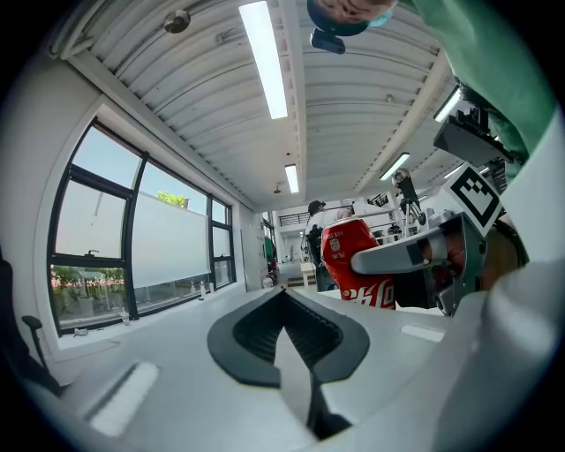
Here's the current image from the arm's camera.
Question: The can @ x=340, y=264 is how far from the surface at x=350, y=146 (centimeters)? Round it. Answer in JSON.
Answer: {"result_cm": 300}

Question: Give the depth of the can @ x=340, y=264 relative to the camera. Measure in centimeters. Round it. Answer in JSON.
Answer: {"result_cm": 14}

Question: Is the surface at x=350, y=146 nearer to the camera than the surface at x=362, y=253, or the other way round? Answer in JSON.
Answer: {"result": "surface at x=362, y=253"}

